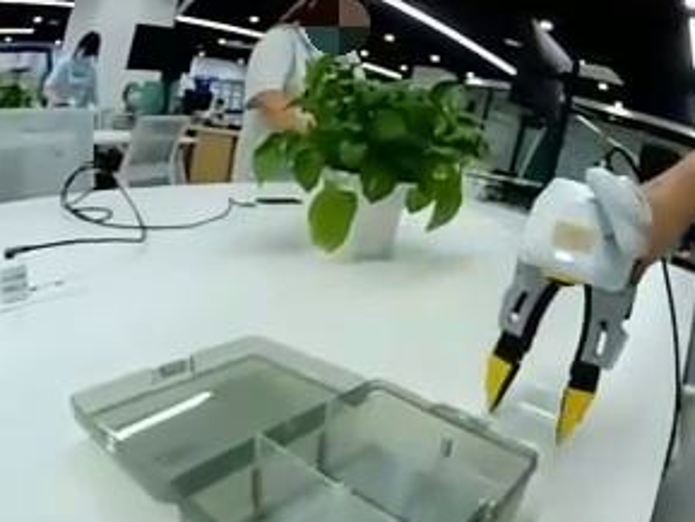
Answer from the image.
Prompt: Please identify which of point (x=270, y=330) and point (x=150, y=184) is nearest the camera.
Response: point (x=270, y=330)

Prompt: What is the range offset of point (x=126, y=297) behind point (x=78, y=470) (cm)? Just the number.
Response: 26.5

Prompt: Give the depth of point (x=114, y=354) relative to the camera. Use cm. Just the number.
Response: 39.9

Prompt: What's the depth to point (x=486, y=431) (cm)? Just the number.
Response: 27.7

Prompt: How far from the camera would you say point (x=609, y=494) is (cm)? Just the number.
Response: 28.9

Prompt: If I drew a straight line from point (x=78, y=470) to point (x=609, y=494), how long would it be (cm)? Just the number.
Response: 35.3

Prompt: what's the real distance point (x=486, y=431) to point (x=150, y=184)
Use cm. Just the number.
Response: 303.7

